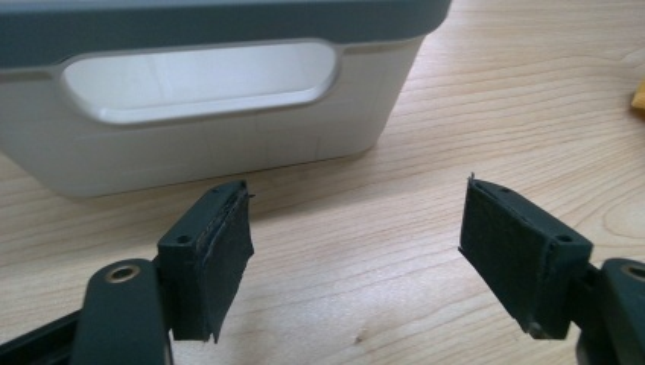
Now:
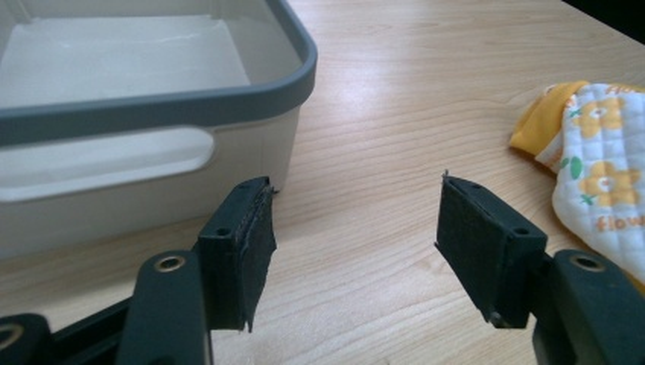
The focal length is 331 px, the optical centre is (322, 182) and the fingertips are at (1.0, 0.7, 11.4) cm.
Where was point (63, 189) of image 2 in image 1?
[168, 115]
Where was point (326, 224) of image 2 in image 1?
[429, 181]
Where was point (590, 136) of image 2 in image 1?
out of view
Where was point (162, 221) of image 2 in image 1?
[255, 165]
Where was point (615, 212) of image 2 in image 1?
out of view
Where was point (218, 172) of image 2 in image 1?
[329, 109]
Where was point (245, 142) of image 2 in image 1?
[367, 72]
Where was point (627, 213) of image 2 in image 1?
out of view
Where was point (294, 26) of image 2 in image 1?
out of view
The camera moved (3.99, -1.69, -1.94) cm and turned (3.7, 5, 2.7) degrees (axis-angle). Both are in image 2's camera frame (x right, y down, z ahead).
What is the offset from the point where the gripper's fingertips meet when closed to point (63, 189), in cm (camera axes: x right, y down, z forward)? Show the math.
Same point in image 1: (168, 115)
Lens distortion: small
With the camera's turn undone = (168, 115) rotated by (-3.7, -5, -2.7) degrees = (131, 143)
Parallax in x = 131 - 63 = 68 px
Pixels from centre = 131 - 322 = -191 px
Depth = (focal length * move right - pixels from centre * move ahead) / parallax = (331 * 3.99 - (-191) * (-1.94)) / 68 = (1320.69 - 370.54) / 68 = 950.15 / 68 = 14.0 cm
Right of the camera = (x - centre x) * depth / focal length = (63 - 322) * 14.0 / 331 = -11.0 cm
Down from the camera = (y - centre y) * depth / focal length = (189 - 182) * 14.0 / 331 = 0.3 cm
From the fingertips = (right, down, depth) - fingertips = (-11.0, 0.3, 14.0) - (1.0, 0.7, 11.4) = (-12.0, -0.4, 2.6) cm
Between the fingers? no
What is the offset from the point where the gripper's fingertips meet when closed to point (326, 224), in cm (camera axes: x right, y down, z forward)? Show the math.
Same point in image 1: (429, 181)
Lens distortion: small
With the camera's turn undone = (429, 181) rotated by (-3.7, -5, -2.7) degrees = (398, 198)
Parallax in x = 398 - 326 = 72 px
Pixels from centre = 398 - 322 = 76 px
Depth = (focal length * move right - pixels from centre * move ahead) / parallax = (331 * 3.99 - 76 * (-1.94)) / 72 = (1320.69 - (-147.44)) / 72 = 1468.13 / 72 = 20.4 cm
Right of the camera = (x - centre x) * depth / focal length = (326 - 322) * 20.4 / 331 = 0.2 cm
Down from the camera = (y - centre y) * depth / focal length = (224 - 182) * 20.4 / 331 = 2.6 cm
From the fingertips = (right, down, depth) - fingertips = (0.2, 2.6, 20.4) - (1.0, 0.7, 11.4) = (-0.8, 1.9, 9.0) cm
Between the fingers? no
